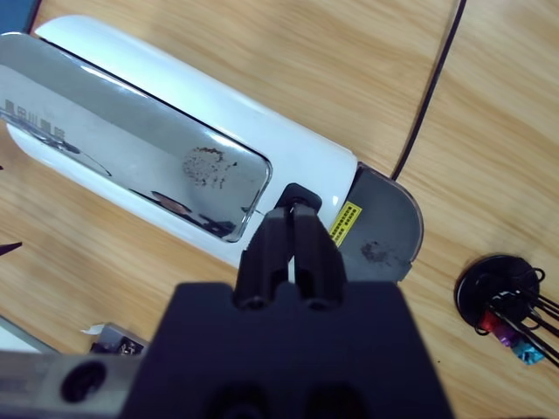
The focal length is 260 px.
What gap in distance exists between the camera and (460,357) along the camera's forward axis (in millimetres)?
375

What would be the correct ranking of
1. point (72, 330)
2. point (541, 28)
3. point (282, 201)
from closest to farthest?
point (282, 201)
point (541, 28)
point (72, 330)

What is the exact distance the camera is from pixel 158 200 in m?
0.140

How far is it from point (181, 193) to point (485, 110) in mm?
363

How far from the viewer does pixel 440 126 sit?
317mm

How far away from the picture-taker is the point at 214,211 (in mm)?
134

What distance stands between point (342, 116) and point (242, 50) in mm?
148

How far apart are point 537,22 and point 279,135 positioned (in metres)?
0.385

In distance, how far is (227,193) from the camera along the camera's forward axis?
0.130 m

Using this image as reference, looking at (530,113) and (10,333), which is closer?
(530,113)

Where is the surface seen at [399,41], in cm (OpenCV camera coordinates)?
(13.3, -21.3, 30.3)

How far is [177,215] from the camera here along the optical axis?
0.464ft

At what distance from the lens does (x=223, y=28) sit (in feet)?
1.033

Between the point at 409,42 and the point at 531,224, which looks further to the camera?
the point at 531,224

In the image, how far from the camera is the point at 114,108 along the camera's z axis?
0.129m

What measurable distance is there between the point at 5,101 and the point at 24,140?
0.022m

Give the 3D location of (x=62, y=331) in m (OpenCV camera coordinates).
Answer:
(-0.373, 0.182, 0.422)

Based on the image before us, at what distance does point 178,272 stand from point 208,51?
300mm

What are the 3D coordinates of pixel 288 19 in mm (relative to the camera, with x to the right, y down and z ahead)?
(2, -242, 308)

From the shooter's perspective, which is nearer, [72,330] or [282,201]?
[282,201]

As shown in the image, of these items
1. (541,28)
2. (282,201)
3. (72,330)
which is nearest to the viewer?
(282,201)

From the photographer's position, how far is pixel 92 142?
0.133 m
